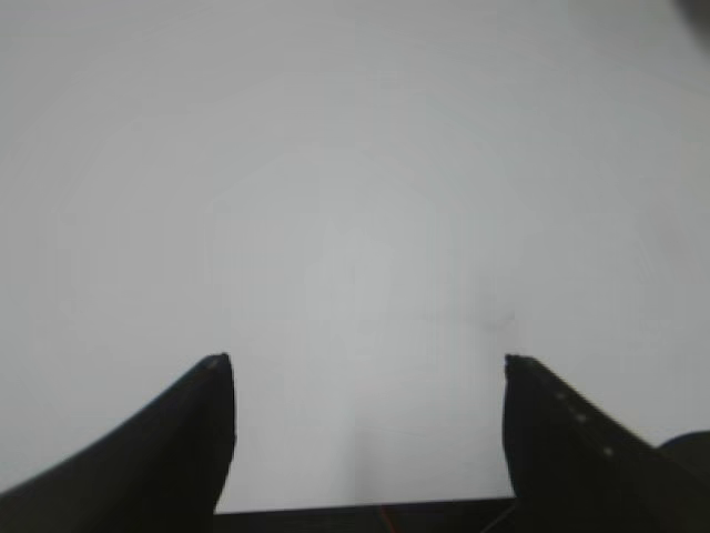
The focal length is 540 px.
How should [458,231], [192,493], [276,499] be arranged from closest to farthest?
[192,493] → [276,499] → [458,231]

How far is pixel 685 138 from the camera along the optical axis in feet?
1.159

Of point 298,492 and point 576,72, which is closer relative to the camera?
point 298,492

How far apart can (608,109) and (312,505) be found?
0.303m

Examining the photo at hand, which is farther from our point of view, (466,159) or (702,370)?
(466,159)

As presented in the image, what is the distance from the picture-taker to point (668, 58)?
1.237ft

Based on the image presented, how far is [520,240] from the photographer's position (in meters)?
0.330

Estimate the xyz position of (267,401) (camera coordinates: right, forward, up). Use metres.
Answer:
(-0.047, 0.298, -0.083)

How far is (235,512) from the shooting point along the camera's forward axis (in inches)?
10.63

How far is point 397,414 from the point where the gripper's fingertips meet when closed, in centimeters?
18.3

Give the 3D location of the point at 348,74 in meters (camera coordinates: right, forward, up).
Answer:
(-0.004, 0.378, 0.120)

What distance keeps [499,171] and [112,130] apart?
255 millimetres

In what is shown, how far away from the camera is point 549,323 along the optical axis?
0.311 meters

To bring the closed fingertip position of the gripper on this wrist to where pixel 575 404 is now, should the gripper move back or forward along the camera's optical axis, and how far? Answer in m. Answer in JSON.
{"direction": "back", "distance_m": 0.027}

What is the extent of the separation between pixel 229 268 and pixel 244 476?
11.6 centimetres

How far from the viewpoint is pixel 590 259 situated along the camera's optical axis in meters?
0.325

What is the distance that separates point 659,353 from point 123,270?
31.0 cm

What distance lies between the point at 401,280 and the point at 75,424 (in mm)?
194

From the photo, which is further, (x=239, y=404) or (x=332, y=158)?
(x=332, y=158)

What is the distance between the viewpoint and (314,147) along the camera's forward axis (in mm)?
357

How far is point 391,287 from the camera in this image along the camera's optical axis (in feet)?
1.052

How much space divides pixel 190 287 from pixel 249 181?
0.076 meters

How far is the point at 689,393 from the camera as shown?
295 mm

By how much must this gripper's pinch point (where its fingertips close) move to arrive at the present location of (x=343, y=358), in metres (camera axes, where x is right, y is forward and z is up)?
(-0.009, 0.185, -0.030)

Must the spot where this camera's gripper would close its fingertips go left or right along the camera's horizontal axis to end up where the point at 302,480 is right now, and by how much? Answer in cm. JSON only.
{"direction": "left", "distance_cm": 2.9}

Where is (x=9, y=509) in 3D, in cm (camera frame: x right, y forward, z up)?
(-4.1, 6.6, -3.1)

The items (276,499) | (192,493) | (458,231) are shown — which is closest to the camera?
(192,493)
